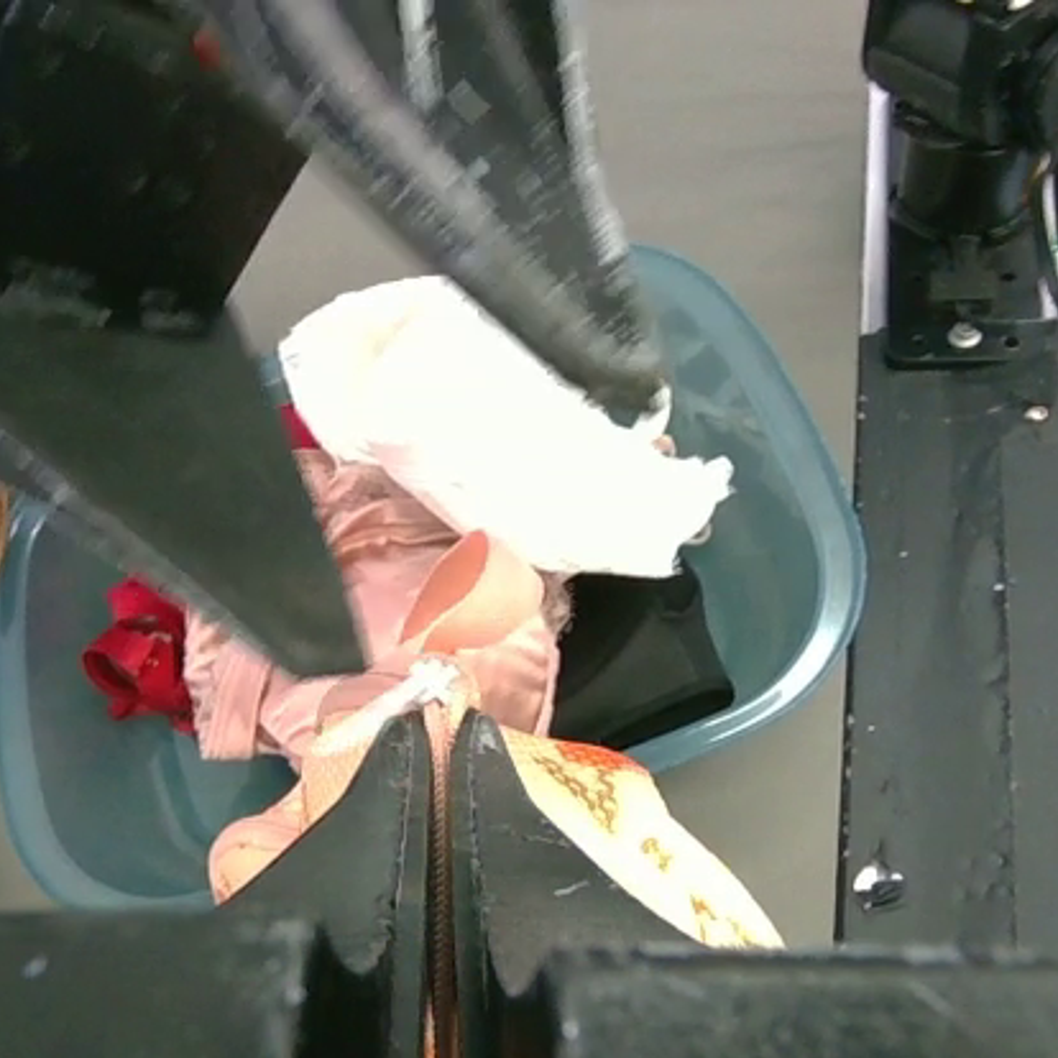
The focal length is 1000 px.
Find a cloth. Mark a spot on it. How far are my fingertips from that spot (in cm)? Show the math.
Where the fingertips would meet: at (443, 743), depth ≈ 14.9 cm
Cloth: at (410, 384), depth ≈ 39.6 cm
Forward = object depth − fingertip depth = 39.6 − 14.9 = 24.7 cm
Right of the fingertips ≈ -1.2 cm
Down from the fingertips ≈ -11.0 cm
Total distance = √(forward² + right² + down²) = √(24.7² + (-1.2)² + (-11.0)²) = 27.1 cm
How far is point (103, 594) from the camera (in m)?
0.50
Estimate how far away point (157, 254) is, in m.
0.16
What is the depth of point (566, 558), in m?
0.37
